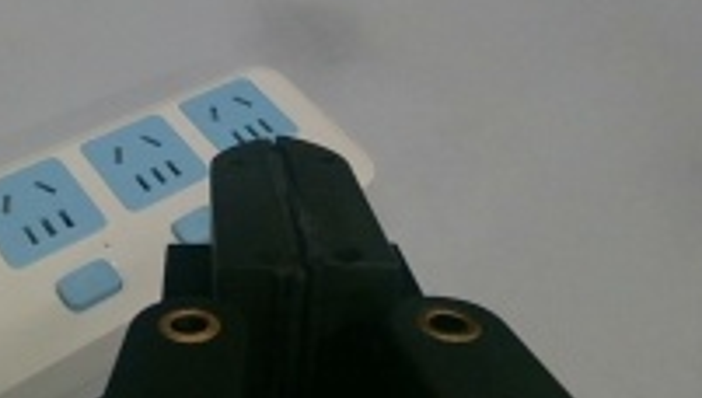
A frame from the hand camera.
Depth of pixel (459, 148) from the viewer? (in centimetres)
34.6
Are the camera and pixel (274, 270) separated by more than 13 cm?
no
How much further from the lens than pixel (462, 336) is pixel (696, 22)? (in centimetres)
38.7
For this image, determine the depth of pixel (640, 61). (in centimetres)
42.6
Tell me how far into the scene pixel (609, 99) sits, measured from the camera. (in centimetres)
39.7
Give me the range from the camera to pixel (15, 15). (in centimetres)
32.1
